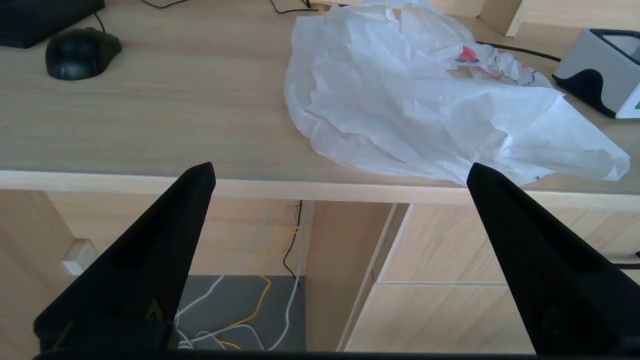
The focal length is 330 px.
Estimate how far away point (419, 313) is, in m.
0.456
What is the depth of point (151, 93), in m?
0.345
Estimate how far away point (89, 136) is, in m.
0.288
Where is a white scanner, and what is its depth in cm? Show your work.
Location: (600, 65)
Endpoints: (596, 29), (596, 109)
Size in the image = 109 - 29 = 80 px
Physical size ≈ 10.6 cm
Distance from the camera = focal length × physical size / size in the image = 330 × 10.6 / 80 = 43.7 cm
